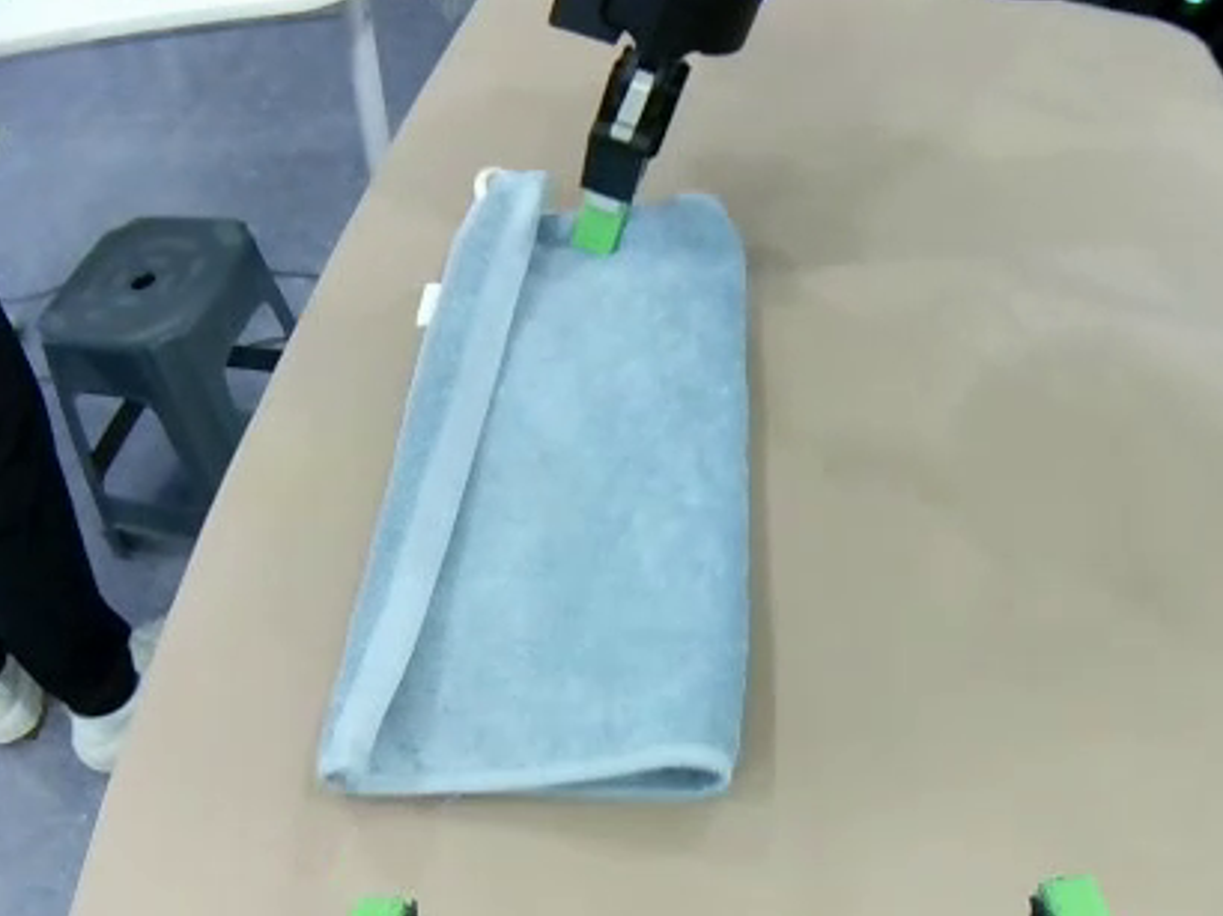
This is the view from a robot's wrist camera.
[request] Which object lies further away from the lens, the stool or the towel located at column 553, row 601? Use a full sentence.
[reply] Of the stool and the towel located at column 553, row 601, the one sitting further away is the stool.
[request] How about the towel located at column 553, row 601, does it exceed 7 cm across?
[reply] yes
